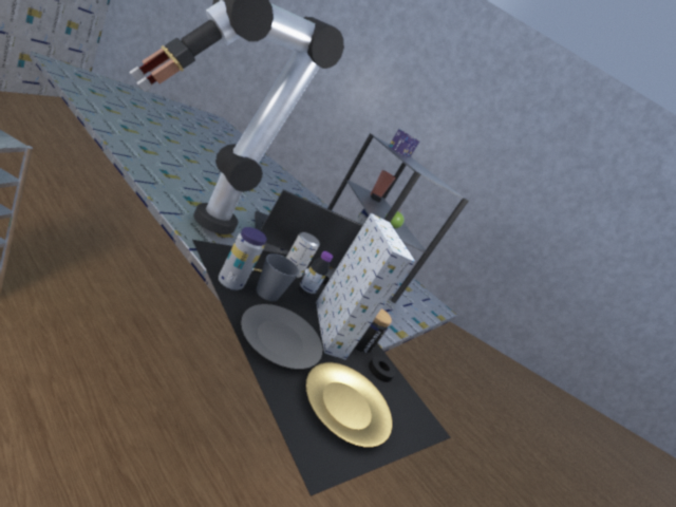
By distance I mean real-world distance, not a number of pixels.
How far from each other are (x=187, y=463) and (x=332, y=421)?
0.984 meters

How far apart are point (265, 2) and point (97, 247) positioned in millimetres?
1830

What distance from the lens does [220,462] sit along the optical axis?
143.6cm

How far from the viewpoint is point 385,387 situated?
0.878 metres

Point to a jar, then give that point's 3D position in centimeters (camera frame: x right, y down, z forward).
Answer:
(242, 258), at (-21.7, 1.1, 85.1)

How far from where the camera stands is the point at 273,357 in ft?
2.457

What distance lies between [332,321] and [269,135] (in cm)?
52.6

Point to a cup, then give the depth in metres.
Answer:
(275, 279), 0.897 metres

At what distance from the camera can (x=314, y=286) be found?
1033 mm

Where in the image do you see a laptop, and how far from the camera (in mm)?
[308,220], 1162 mm

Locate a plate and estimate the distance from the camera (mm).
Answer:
(281, 336), 834 mm

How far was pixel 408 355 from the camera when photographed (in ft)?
9.343

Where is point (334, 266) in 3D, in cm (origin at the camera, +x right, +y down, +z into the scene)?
(-1.3, 4.6, 129.7)

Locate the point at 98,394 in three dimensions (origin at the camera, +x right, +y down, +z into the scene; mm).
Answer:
(-903, 532, 1417)

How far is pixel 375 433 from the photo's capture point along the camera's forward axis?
28.33 inches

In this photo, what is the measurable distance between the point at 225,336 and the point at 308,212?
1.166m

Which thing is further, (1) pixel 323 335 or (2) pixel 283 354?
(1) pixel 323 335

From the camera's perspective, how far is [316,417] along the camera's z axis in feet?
2.273

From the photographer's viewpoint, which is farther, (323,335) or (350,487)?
(350,487)

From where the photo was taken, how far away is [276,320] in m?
0.871
